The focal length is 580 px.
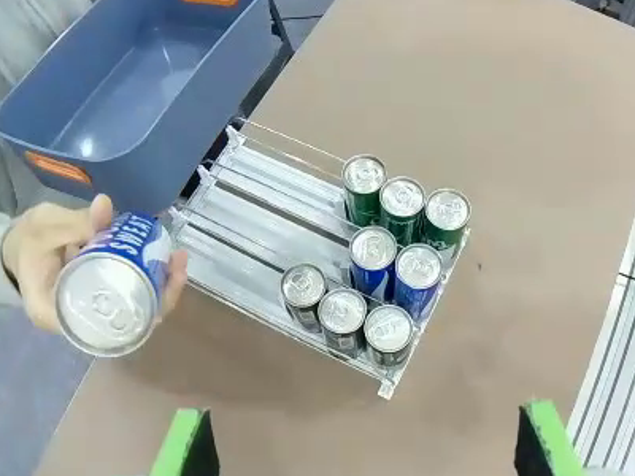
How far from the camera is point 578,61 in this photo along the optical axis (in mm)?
867

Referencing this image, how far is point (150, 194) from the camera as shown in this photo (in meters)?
0.549

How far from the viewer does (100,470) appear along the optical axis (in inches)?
26.56

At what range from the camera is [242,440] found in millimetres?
678

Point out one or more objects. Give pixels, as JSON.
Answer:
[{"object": "clear dispenser", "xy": [246, 210]}]

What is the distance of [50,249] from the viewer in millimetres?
417

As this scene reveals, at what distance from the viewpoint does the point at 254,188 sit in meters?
0.811

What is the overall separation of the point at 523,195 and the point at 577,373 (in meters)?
0.263

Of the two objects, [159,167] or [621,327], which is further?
[621,327]

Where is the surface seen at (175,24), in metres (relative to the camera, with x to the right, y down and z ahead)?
(-0.189, -0.277, 0.696)

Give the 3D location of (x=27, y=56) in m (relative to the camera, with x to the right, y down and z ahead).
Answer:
(-0.352, -0.216, 0.605)

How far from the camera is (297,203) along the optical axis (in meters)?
0.794

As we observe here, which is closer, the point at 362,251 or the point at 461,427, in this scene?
the point at 362,251

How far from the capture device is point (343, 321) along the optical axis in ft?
1.967

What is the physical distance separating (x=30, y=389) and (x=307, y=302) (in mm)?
1433

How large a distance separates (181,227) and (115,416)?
277mm

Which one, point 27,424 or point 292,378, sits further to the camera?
point 27,424

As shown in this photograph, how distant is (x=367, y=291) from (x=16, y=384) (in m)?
1.489
